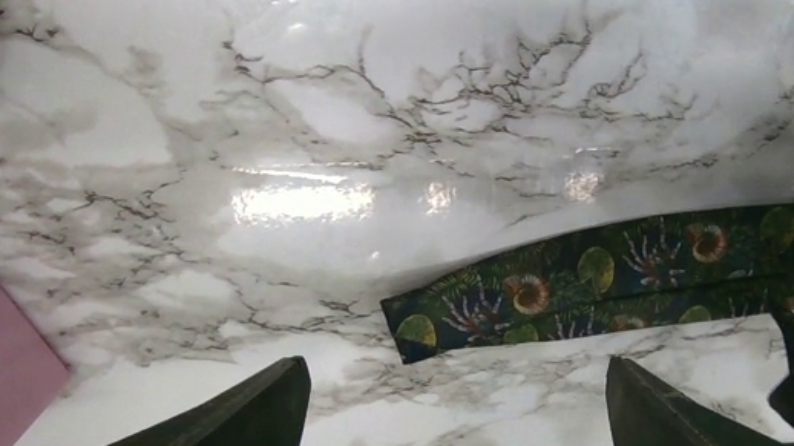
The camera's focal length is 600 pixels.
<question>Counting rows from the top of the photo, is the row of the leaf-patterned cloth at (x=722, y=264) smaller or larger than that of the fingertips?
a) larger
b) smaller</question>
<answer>b</answer>
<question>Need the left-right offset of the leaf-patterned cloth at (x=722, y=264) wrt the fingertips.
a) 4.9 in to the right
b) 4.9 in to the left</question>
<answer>a</answer>
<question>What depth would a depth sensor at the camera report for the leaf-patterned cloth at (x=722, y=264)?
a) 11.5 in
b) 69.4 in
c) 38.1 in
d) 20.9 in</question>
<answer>a</answer>
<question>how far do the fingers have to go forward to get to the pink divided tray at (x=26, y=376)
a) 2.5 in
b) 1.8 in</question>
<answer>a</answer>
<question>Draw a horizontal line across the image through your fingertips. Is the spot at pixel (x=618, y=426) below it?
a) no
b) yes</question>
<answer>b</answer>
